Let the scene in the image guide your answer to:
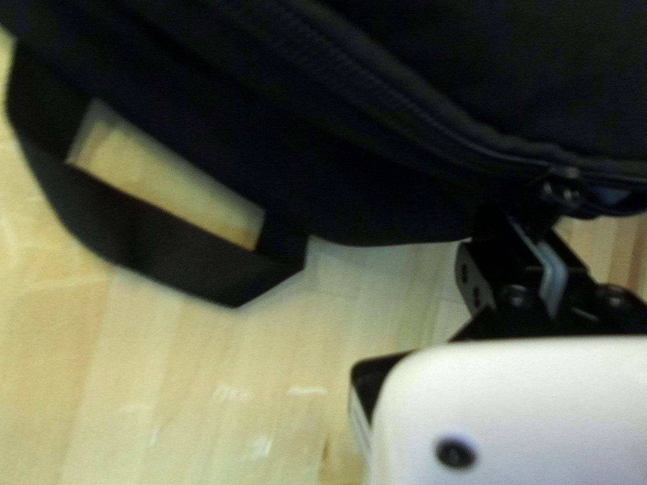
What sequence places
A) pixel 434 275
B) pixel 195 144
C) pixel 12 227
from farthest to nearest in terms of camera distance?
pixel 434 275 > pixel 195 144 > pixel 12 227

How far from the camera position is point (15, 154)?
6.22 inches

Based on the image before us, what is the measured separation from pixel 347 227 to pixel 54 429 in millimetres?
137

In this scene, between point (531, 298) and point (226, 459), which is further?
point (226, 459)

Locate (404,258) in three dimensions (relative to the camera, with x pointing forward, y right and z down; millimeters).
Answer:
(256, 44, 9)

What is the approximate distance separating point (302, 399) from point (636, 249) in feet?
1.069

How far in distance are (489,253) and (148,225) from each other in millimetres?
122

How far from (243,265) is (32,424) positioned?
93 millimetres

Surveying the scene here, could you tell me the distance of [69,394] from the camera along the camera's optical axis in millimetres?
171

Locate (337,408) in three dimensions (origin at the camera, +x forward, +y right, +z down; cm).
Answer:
(23.6, 0.7, 8.3)

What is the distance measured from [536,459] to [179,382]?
15.7 centimetres

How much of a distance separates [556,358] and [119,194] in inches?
5.97

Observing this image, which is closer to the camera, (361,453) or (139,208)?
(139,208)

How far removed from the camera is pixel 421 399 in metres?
0.080

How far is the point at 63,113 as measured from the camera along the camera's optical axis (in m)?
0.164

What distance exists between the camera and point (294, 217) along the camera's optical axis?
0.204m

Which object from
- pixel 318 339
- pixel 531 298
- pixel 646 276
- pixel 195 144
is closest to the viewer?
pixel 531 298

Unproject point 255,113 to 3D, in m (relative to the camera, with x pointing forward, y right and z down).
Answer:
(0.186, -0.027, -0.051)

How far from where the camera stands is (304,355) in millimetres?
224

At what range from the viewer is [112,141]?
0.174 meters

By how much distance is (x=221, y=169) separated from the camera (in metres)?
0.188

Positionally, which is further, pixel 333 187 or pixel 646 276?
pixel 646 276

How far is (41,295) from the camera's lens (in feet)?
0.539
